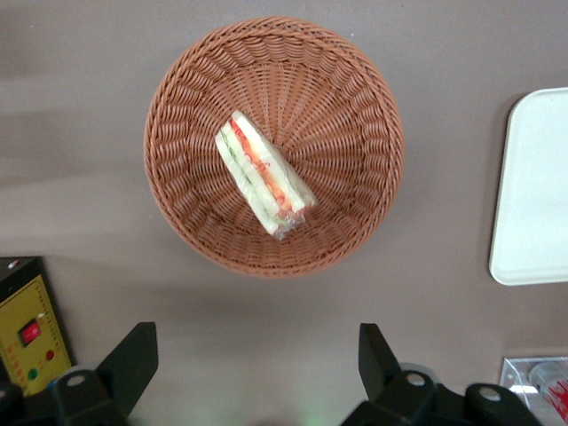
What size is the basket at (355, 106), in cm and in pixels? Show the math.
Actual size: about 28.5 cm
Edge pixels: (162, 80), (384, 213)
Size in the image = sqrt((384 - 162)^2 + (213 - 80)^2) = 259 px
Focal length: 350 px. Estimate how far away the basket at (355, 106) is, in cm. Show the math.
Distance = focal length * actual size / size in the image = 350 * 28.5 / 259 = 38.5 cm
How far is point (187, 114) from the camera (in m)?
0.402
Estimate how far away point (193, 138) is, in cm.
42.0
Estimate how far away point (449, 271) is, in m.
0.496
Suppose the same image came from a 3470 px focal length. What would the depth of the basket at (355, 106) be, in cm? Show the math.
Distance = focal length * actual size / size in the image = 3470 * 28.5 / 259 = 381.8 cm
